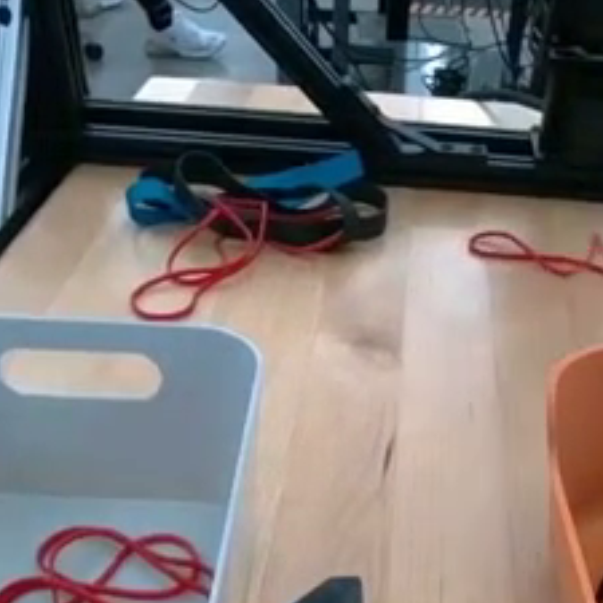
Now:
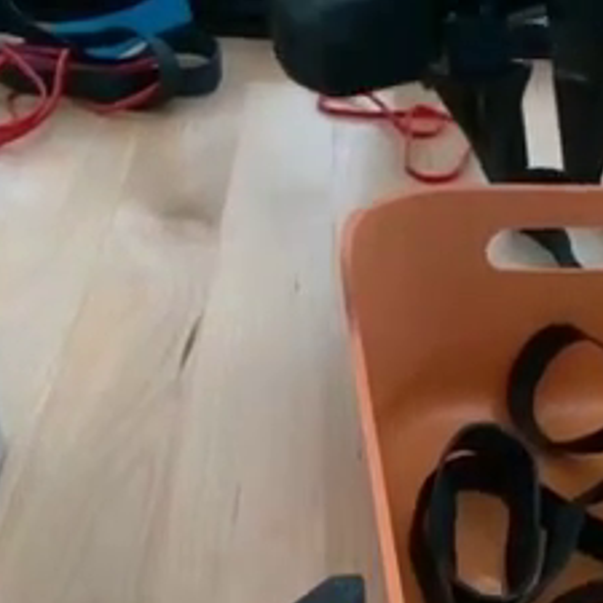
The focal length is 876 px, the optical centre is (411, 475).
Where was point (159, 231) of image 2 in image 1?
[352, 357]
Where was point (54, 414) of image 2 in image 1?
[288, 512]
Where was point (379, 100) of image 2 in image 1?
[522, 243]
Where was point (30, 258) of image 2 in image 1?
hidden
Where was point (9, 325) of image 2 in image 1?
hidden
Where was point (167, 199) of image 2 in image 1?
[355, 329]
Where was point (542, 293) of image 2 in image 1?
out of view
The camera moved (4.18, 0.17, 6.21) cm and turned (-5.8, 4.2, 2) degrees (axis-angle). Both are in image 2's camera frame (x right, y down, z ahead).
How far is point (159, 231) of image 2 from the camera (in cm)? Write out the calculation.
In image 1: (352, 357)
Lens distortion: small
Corrected for the turn = (352, 357) rotated by (5.8, -4.2, -2) degrees = (279, 267)
Disparity in x = 279 - 159 = 120 px
Pixels from centre = 279 - 411 = -132 px
Depth = (focal length · move right - pixels from centre · move ahead) / disparity = (876 · 4.18 - (-132) · 6.21) / 120 = (3661.68 - (-819.72)) / 120 = 4481.4 / 120 = 37.3 cm
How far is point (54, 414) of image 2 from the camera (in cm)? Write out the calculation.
In image 1: (288, 512)
Lens distortion: small
Corrected for the turn = (288, 512) rotated by (5.8, -4.2, -2) degrees = (221, 429)
Disparity in x = 221 - 54 = 167 px
Pixels from centre = 221 - 411 = -190 px
Depth = (focal length · move right - pixels from centre · move ahead) / disparity = (876 · 4.18 - (-190) · 6.21) / 167 = (3661.68 - (-1179.9)) / 167 = 4841.58 / 167 = 29.0 cm
